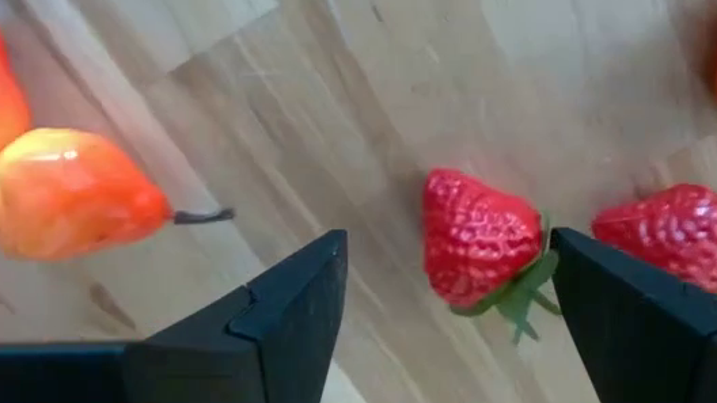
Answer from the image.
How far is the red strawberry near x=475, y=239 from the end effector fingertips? Roughly 7 millimetres.
